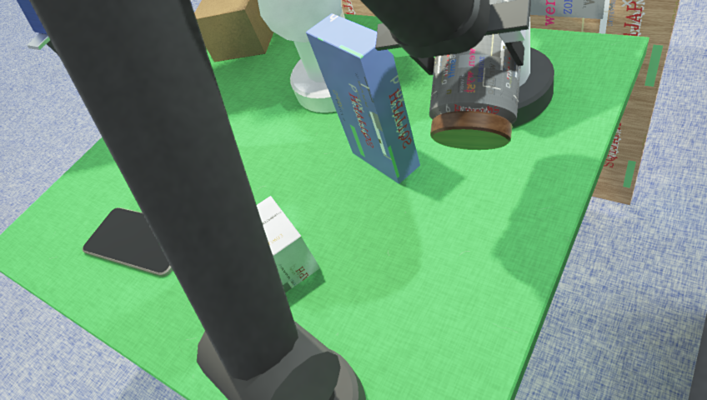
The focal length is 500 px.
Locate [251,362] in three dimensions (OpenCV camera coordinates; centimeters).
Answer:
(-6.6, 10.5, 32.2)

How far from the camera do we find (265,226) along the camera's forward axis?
0.528 metres

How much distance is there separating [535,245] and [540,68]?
0.237 meters

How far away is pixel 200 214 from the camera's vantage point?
0.239 m

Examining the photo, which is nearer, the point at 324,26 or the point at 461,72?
the point at 461,72

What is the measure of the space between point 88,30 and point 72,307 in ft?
1.780

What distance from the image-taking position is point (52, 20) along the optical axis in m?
0.179

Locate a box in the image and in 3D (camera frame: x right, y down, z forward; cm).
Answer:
(365, 95), at (1.2, -10.6, 50.8)

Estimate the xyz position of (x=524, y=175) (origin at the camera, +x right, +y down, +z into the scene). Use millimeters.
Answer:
(192, -28, 559)

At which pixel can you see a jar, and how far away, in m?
(475, 96), 0.383 m

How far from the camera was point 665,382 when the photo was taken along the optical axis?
38.04 inches

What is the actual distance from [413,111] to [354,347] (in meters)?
0.334

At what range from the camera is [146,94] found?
19.7 centimetres

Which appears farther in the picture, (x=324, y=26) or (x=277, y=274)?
(x=324, y=26)

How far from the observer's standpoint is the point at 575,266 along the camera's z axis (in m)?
1.162

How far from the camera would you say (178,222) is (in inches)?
9.44

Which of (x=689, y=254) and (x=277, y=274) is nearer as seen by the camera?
(x=277, y=274)

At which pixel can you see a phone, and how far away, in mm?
(127, 242), 652 mm

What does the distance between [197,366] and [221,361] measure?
19.9 centimetres

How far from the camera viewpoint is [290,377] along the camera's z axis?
0.329 m
